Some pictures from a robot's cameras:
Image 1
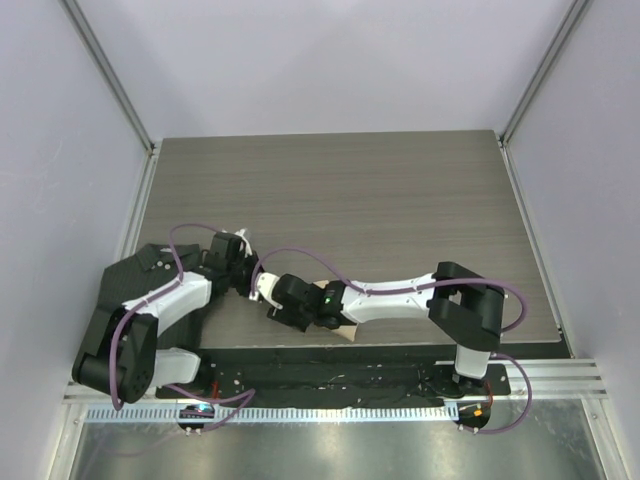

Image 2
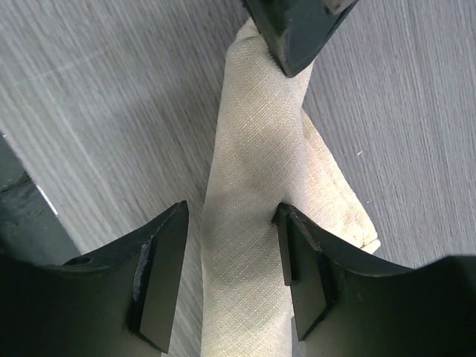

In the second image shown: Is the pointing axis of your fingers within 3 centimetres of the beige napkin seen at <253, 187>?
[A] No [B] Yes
[B] Yes
